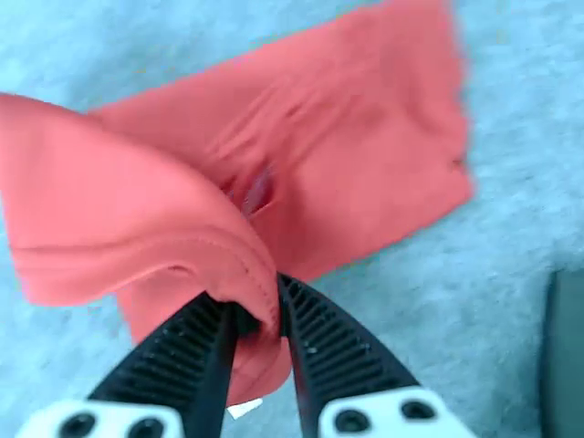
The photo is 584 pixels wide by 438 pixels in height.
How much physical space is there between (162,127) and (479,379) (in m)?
0.231

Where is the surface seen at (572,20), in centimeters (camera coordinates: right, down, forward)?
(17.0, -11.3, 24.1)

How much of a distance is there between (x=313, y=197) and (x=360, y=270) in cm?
6.4

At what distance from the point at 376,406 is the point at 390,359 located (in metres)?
0.016

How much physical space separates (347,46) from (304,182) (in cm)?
7.1

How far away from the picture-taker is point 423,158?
0.700 ft

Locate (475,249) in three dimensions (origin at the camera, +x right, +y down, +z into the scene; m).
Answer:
(0.115, 0.021, 0.246)

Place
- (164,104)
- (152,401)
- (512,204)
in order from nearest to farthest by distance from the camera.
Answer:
(152,401) < (164,104) < (512,204)

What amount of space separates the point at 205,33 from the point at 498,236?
20.3 centimetres

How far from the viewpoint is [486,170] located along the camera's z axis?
24.3 cm

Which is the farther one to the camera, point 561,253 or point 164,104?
point 561,253

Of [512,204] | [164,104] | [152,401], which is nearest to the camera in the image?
[152,401]

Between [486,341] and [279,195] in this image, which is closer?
[279,195]

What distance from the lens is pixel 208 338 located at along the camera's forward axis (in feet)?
0.329

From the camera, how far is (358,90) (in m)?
0.205

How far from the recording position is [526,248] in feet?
0.815

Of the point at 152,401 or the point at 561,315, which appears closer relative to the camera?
the point at 152,401

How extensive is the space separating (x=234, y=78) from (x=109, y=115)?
0.201 feet

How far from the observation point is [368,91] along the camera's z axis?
0.677 feet

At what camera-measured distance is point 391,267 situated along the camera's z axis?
0.794 feet

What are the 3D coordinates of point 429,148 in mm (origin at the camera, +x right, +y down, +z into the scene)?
(76, -34, 214)

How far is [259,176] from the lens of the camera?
197 mm

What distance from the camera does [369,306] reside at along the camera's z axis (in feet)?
0.795
